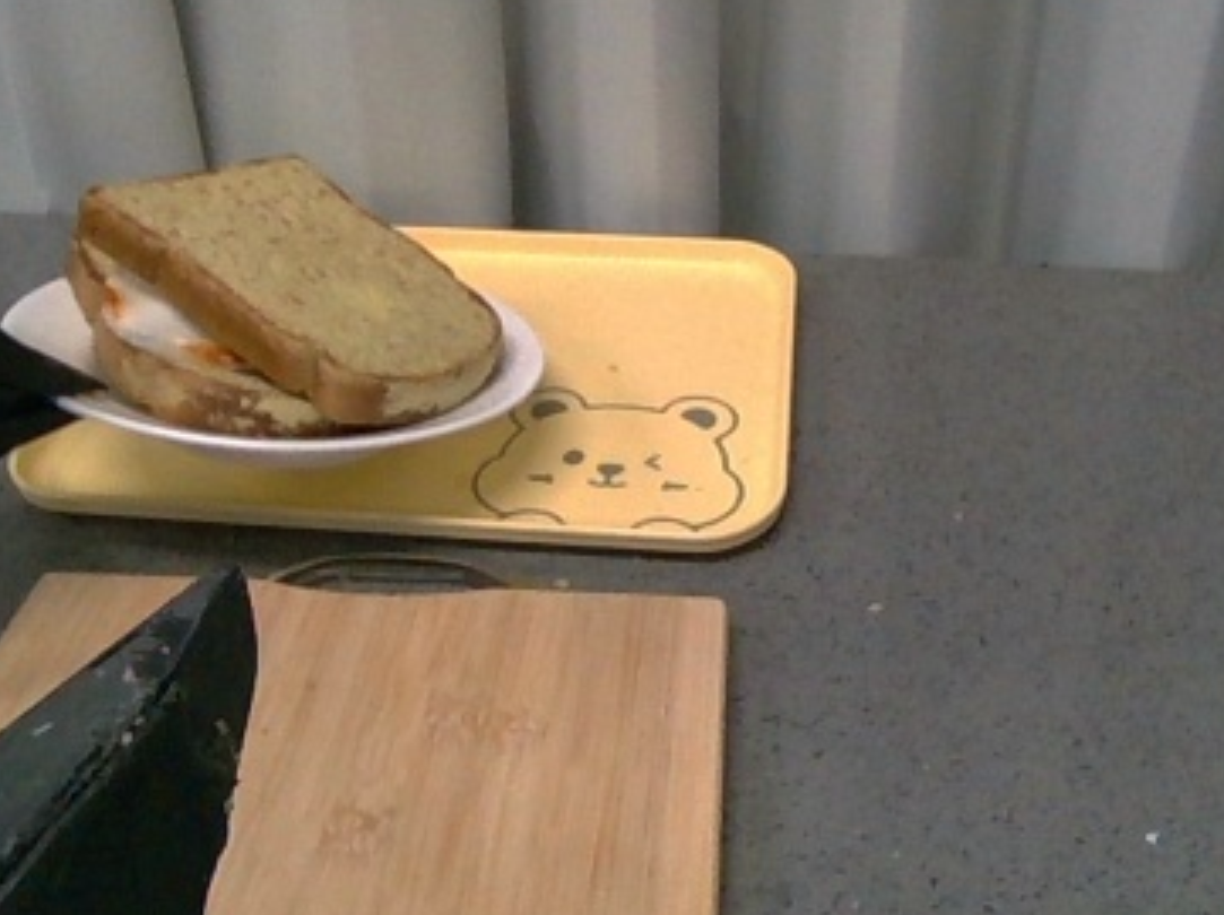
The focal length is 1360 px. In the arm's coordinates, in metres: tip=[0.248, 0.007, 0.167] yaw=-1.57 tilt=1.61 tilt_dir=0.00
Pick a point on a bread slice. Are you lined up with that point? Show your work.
Bread slice: pixel (266, 255)
Spot straight below the gripper: below the picture
Gap right in the picture ≈ -0.160 m
Gap up in the picture ≈ 0.362 m
Picture right, in the arm's axes = (cos(yaw), sin(yaw)) = (cos(-1.57), sin(-1.57)) = (0.001, -1.000)
Picture up, in the arm's axes = (-sin(yaw), cos(yaw)) = (1.000, 0.001)
Move = gap right × picture right + gap up × picture up = -0.160 × (0.001, -1.000) + 0.362 × (1.000, 0.001) = (0.362, 0.160) m
Target = tip + move = (0.248, 0.007) + (0.362, 0.160) = (0.610, 0.167) m
Length of the move = √(0.362² + 0.160²) = 0.396 m
Lined up (within 0.02 m)? 0.396 ≥ 0.02, so no
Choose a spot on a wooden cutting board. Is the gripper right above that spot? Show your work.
Wooden cutting board: pixel (469, 876)
Spot straight below the gripper: below the picture
Gap right in the picture ≈ -0.070 m
Gap up in the picture ≈ 0.173 m
Picture right, in the arm's axes = (cos(yaw), sin(yaw)) = (cos(-1.57), sin(-1.57)) = (0.001, -1.000)
Picture up, in the arm's axes = (-sin(yaw), cos(yaw)) = (1.000, 0.001)
Move = gap right × picture right + gap up × picture up = -0.070 × (0.001, -1.000) + 0.173 × (1.000, 0.001) = (0.173, 0.070) m
Target = tip + move = (0.248, 0.007) + (0.173, 0.070) = (0.421, 0.077) m
Length of the move = √(0.173² + 0.070²) = 0.187 m
Lined up (within 0.02 m)? 0.187 ≥ 0.02, so no
